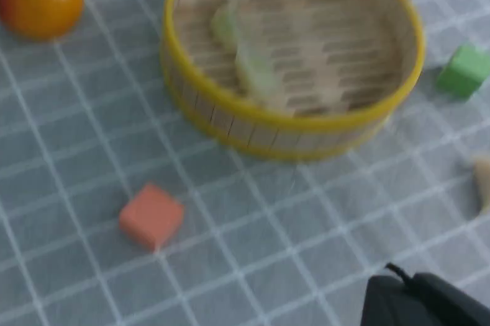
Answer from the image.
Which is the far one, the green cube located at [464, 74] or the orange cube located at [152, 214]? the green cube
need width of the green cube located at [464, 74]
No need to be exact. about 35 millimeters
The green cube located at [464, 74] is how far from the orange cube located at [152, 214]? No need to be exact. about 314 millimeters
